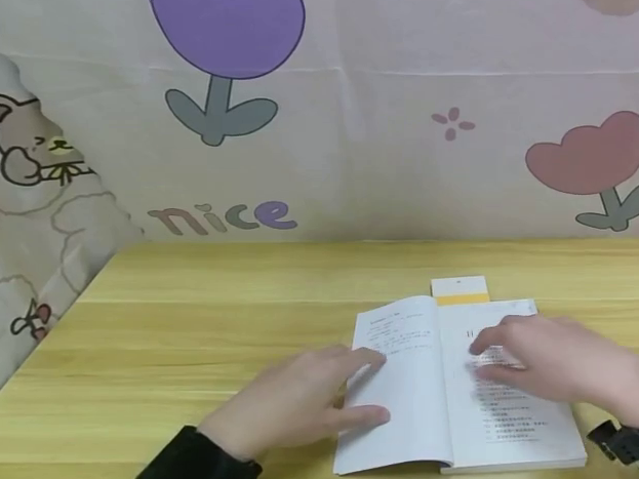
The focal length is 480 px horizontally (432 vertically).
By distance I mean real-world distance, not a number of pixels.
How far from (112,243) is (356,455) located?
0.505 meters

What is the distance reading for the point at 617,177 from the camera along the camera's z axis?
21.68 inches

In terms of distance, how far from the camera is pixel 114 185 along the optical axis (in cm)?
68.7

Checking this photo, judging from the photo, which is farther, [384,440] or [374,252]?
[374,252]

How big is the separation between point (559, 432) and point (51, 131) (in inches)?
25.62

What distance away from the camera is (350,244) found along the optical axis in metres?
0.715

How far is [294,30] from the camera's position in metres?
0.470

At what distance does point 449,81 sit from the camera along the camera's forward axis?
0.479 metres

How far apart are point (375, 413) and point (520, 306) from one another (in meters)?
0.228

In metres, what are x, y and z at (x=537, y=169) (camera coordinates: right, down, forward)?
(0.272, -0.097, 0.557)

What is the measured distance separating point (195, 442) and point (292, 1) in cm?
42.2

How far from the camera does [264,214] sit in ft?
2.280

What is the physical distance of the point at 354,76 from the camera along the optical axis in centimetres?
49.4

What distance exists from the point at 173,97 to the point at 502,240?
1.542 feet

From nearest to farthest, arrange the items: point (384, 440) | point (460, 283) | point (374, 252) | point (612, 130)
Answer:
point (384, 440), point (612, 130), point (460, 283), point (374, 252)

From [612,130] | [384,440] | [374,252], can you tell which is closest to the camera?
[384,440]

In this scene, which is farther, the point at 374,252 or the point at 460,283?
the point at 374,252

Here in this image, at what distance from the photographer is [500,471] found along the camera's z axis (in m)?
0.408

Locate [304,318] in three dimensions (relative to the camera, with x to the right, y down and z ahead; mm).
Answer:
(-16, 110, 618)

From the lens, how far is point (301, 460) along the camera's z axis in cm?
46.8

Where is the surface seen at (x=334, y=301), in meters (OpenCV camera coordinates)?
(0.021, 0.089, 0.636)

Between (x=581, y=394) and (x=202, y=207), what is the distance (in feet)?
1.760
